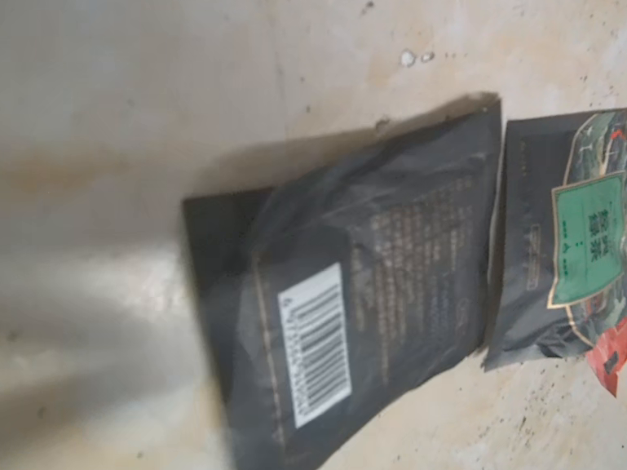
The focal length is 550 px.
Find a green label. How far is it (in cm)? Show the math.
Position in the image: (590, 211)
Opposite edges: (585, 297), (589, 180)
Span in pixels = √((589 − 585)² + (297 − 180)²) = 117 px
True span ≈ 3.7 cm
Depth = focal length × true span ÷ span in pixels = 550 × 3.7 ÷ 117 = 17.4 cm
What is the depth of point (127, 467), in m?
0.108
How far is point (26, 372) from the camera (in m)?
0.090
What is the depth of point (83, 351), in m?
0.095
